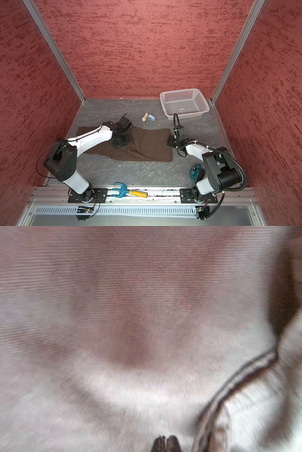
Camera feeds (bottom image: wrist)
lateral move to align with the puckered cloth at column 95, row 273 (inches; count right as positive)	-1.5
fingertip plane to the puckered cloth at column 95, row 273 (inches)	2.3
